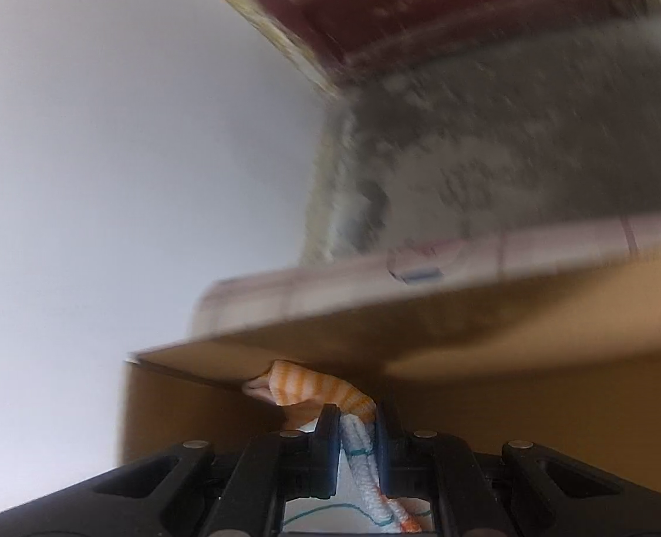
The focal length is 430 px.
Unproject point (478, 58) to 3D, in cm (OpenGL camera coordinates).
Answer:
(31.4, 46.7, -85.0)

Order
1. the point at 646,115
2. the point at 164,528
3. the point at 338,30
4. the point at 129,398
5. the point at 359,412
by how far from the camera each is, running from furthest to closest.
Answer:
the point at 338,30
the point at 646,115
the point at 129,398
the point at 359,412
the point at 164,528

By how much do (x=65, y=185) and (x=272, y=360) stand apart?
529mm

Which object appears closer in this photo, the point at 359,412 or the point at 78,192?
the point at 359,412

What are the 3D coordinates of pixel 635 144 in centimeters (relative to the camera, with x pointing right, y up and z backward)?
(49.9, 22.2, -58.3)

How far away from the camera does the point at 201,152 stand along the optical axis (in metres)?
0.736

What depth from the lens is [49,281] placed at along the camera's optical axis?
493 millimetres

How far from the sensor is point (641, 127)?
1.918ft

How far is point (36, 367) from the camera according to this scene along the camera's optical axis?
1.503ft

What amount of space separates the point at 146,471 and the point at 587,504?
0.262 feet

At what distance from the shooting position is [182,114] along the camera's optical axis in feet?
2.334

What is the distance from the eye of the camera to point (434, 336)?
5.67 inches

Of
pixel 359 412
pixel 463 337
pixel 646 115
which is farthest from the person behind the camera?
pixel 646 115

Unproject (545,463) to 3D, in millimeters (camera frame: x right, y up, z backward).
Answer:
(43, -39, -74)

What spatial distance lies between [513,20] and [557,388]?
87.5 cm

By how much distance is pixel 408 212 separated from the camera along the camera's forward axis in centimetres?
80.9

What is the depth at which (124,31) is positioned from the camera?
617 millimetres

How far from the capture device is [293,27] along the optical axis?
0.884 m

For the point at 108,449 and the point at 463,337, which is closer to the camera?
the point at 463,337

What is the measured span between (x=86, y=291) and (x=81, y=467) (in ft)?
0.779

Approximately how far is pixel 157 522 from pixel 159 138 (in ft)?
2.331

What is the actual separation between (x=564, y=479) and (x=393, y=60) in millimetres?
1032

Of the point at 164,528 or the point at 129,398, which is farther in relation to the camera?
the point at 129,398
